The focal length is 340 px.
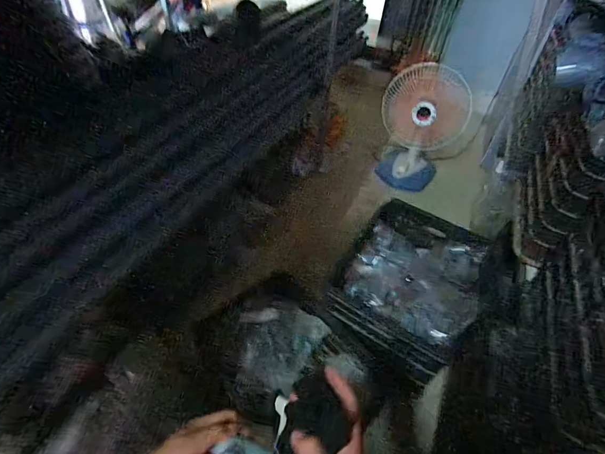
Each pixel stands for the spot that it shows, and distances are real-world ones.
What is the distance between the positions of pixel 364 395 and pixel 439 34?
2.52 meters

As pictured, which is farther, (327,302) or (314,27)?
(314,27)

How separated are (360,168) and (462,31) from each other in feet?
4.12

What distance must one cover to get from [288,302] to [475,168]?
5.015 ft

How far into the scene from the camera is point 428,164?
186.4 cm

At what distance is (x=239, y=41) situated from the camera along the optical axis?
127.7cm

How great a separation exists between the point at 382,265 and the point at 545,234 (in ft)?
1.44

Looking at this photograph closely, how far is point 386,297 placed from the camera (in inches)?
38.95

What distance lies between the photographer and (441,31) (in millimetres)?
2424

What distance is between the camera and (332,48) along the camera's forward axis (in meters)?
1.37

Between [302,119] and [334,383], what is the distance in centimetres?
117.4

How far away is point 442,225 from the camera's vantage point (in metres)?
1.18

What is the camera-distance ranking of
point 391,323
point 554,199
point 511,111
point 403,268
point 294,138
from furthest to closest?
point 511,111 → point 294,138 → point 403,268 → point 391,323 → point 554,199

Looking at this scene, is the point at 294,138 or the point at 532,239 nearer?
the point at 532,239

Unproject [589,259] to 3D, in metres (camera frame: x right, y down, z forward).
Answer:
(0.457, 0.051, 0.535)

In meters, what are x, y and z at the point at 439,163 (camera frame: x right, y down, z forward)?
(0.833, -0.387, 2.066)

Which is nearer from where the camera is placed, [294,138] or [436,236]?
[436,236]

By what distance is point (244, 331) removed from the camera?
958 millimetres

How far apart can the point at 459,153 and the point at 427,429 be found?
1.63 m

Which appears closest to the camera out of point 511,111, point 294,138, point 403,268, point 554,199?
point 554,199

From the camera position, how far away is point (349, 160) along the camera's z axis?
1.88 meters

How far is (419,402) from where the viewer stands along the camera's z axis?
87.1 cm

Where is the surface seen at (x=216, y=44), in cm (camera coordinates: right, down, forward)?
(-31.1, -66.0, 125.8)
